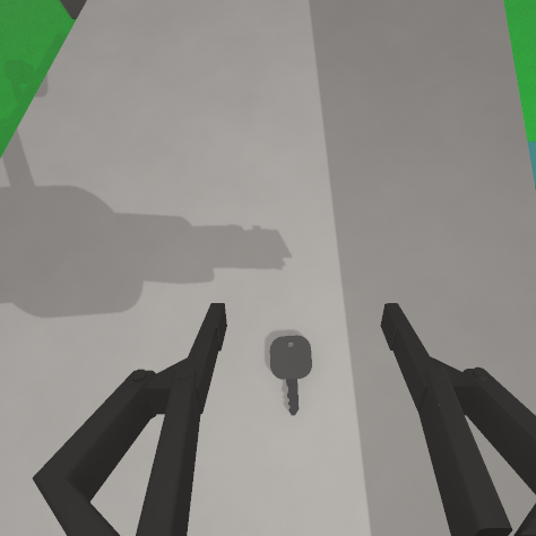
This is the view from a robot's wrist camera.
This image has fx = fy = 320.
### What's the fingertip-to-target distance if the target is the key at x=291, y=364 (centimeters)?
Close to 5.8 centimeters.

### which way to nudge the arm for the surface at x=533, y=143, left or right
Hmm, right.

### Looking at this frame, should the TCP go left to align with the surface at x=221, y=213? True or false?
True.

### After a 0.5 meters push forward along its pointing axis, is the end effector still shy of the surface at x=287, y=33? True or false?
False.

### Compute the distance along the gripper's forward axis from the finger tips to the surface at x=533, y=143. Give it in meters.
Approx. 0.138 meters.

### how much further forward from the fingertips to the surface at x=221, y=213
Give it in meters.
Around 0.111 meters forward.

